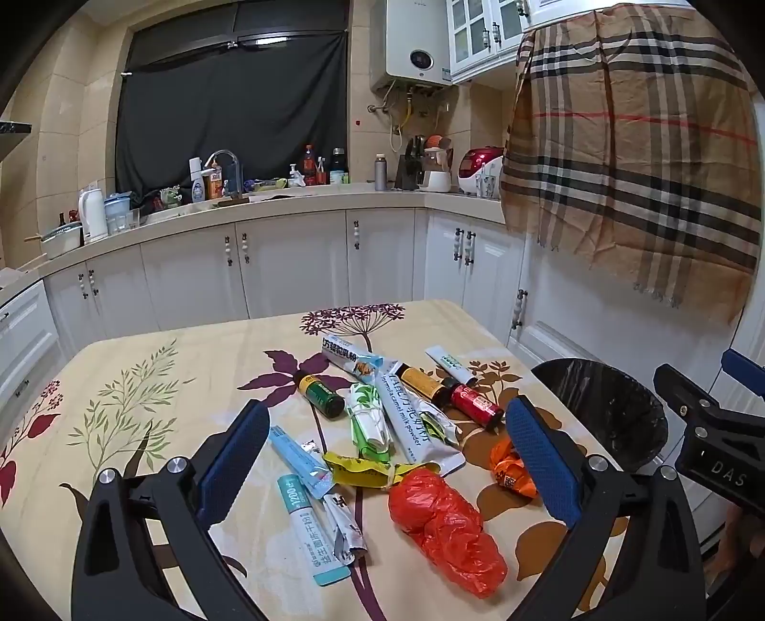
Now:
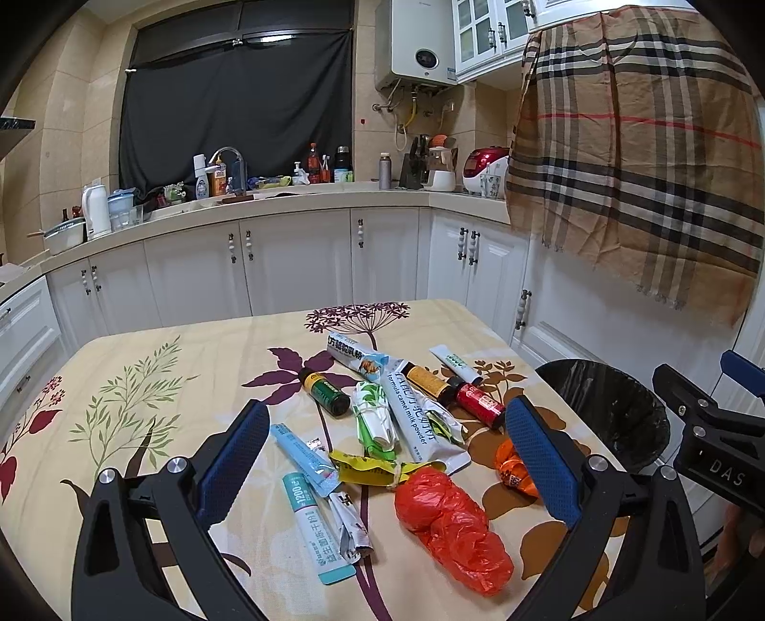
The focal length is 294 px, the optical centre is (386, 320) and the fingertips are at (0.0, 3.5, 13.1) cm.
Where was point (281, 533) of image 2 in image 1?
[277, 534]
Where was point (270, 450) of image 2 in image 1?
[266, 452]
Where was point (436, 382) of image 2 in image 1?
[430, 383]
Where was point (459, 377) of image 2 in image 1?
[454, 378]
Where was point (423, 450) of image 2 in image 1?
[417, 451]
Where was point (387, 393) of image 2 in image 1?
[381, 395]
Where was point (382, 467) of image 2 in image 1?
[376, 469]
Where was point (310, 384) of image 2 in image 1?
[304, 387]
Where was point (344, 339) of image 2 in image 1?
[339, 341]
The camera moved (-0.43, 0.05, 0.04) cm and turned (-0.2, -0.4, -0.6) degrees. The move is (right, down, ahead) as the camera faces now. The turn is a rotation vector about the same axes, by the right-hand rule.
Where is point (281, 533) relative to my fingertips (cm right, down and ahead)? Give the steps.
Same point in image 1: (277, 534)
Lens distortion: too large to triangulate
Depth by eye ≈ 15.6 cm
Right of the camera ≈ -7.4 cm
Down from the camera ≈ 15.0 cm
From the fingertips = (right, down, depth) - fingertips = (-7.4, 15.0, 15.6) - (0.0, 3.5, 13.1) = (-7.4, 11.5, 2.5) cm
Between the fingers? no
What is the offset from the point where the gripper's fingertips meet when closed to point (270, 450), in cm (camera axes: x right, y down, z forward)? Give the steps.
Same point in image 1: (266, 452)
Lens distortion: too large to triangulate
Depth by eye ≈ 22.5 cm
Right of the camera ≈ -10.2 cm
Down from the camera ≈ 11.4 cm
From the fingertips = (right, down, depth) - fingertips = (-10.2, 11.4, 22.5) - (0.0, 3.5, 13.1) = (-10.2, 7.9, 9.4) cm
Between the fingers? no
